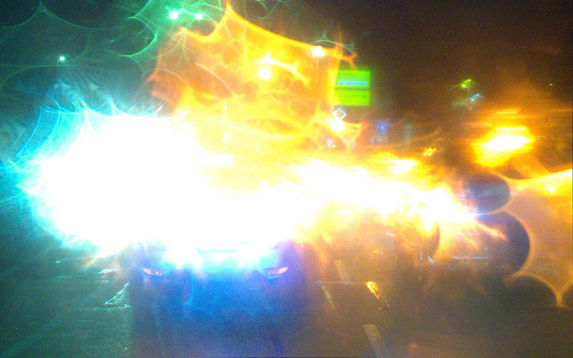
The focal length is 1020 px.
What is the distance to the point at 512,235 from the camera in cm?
1070

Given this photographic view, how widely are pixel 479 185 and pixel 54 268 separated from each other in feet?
20.4

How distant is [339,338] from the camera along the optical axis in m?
9.23

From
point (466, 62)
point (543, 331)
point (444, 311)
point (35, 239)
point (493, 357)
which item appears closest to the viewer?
point (493, 357)

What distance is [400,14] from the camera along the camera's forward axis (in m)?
54.8

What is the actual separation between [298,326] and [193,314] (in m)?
1.01

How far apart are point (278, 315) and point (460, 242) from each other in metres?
2.31

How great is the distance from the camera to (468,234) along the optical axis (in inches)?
422

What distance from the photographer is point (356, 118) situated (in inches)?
2188

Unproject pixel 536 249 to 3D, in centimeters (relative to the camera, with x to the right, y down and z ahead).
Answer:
(263, 77, 1067)

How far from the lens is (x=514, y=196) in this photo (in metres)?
10.8

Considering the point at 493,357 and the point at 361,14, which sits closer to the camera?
the point at 493,357

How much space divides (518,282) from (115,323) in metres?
4.21

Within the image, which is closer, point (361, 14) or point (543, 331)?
point (543, 331)

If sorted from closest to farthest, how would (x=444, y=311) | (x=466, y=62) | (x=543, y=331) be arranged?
(x=543, y=331), (x=444, y=311), (x=466, y=62)

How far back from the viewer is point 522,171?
10.7 metres

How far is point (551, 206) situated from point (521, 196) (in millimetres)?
316

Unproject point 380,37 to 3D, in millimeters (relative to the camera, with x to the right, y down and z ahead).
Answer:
(5163, -7414, 55130)

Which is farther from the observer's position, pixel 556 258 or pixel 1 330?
pixel 556 258

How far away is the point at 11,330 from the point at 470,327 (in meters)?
4.09

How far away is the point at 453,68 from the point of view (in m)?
54.9

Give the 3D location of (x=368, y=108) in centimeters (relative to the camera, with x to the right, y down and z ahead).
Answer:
(454, -362, 5553)

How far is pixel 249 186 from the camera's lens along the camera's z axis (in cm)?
965
